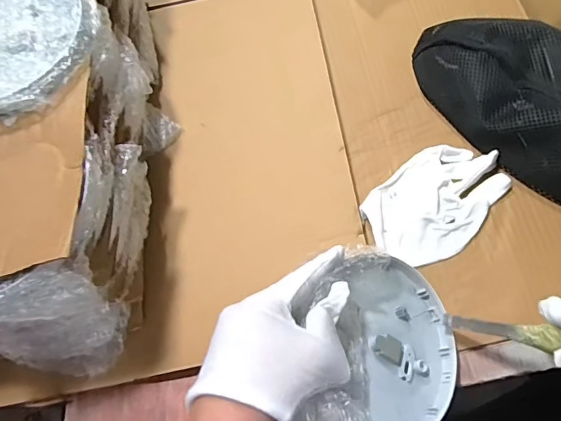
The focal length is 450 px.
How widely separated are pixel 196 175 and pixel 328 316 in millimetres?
218

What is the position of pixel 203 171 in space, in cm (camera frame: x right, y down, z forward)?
(-7.4, -4.0, 46.1)

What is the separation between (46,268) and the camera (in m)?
0.302

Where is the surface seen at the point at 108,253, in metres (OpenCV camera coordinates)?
(-0.124, 0.030, 0.350)

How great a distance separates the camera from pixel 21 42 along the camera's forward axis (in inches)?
14.81

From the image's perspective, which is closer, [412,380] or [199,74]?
[412,380]

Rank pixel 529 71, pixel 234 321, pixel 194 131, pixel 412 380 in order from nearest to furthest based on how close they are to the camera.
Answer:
pixel 234 321
pixel 412 380
pixel 529 71
pixel 194 131

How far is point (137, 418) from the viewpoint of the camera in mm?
401

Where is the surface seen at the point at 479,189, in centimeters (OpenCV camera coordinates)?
(19.6, -2.1, 41.8)

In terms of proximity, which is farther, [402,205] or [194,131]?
[194,131]

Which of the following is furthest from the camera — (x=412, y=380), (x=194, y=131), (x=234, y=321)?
(x=194, y=131)

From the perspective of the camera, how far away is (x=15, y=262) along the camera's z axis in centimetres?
30.6

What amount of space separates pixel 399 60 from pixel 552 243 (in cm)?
25.7

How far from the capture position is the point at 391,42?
1.670ft

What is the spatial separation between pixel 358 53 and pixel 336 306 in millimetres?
321

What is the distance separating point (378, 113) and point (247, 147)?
0.146 meters

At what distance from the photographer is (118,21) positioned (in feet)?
1.436

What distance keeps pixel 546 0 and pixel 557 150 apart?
0.723 ft

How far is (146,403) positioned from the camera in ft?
1.321

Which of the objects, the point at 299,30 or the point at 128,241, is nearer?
the point at 128,241

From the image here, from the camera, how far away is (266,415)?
26.7cm

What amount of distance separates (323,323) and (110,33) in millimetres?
300

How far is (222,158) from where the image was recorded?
1.521 feet
